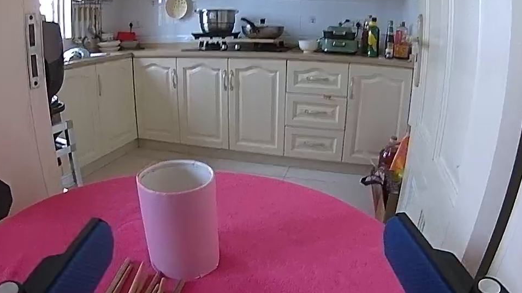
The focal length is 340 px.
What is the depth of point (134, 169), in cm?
225.8
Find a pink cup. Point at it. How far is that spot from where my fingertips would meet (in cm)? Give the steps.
Where the fingertips would meet: pixel (252, 215), depth ≈ 12.9 cm
Pink cup: pixel (184, 216), depth ≈ 30.7 cm
Forward = object depth - fingertip depth = 30.7 - 12.9 = 17.8 cm
Right of the fingertips ≈ -6.2 cm
Down from the fingertips ≈ 5.2 cm
Straight-line distance = √(forward² + right² + down²) = √(17.8² + (-6.2)² + 5.2²) = 19.6 cm
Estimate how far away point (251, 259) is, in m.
0.36
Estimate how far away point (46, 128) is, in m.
0.58
